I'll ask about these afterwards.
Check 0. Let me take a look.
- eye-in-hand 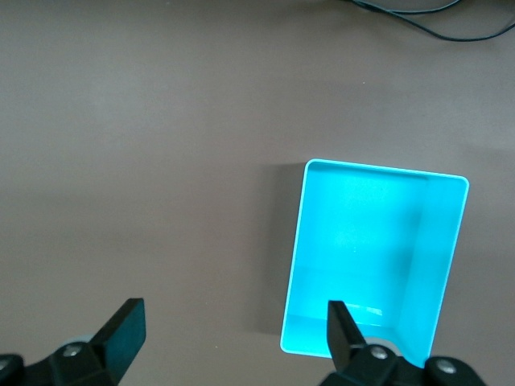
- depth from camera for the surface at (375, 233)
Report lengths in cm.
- Approx. 57.1 cm.
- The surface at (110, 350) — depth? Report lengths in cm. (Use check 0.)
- Approx. 11.6 cm.
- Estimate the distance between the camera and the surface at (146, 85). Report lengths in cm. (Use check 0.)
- Approx. 55.1 cm.
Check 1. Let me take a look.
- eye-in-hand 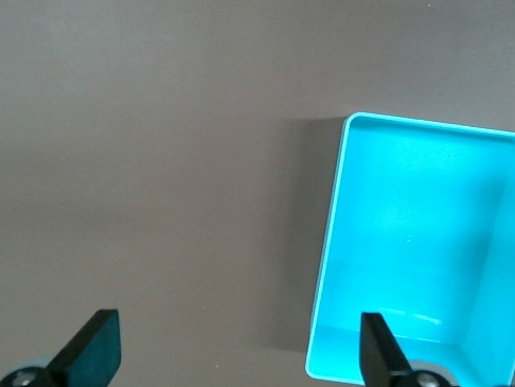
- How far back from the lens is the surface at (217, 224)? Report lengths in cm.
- Approx. 57.2 cm.
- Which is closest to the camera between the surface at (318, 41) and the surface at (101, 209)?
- The surface at (318, 41).
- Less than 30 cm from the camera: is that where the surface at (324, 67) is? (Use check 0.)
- No.
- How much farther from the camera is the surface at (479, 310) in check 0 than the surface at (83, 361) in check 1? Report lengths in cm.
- 46.0 cm.
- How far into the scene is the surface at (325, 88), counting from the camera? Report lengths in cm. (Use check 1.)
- Approx. 51.3 cm.
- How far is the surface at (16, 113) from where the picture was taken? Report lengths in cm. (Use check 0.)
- Approx. 57.2 cm.
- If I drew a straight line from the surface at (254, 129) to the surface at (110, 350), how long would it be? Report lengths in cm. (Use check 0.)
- Approx. 47.3 cm.
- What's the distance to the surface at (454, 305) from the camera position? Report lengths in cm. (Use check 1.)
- Approx. 56.8 cm.
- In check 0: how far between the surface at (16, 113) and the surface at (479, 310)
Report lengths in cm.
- Approx. 94.5 cm.
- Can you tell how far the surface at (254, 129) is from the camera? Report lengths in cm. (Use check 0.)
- Approx. 55.4 cm.
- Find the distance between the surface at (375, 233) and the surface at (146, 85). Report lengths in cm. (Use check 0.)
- Approx. 49.4 cm.
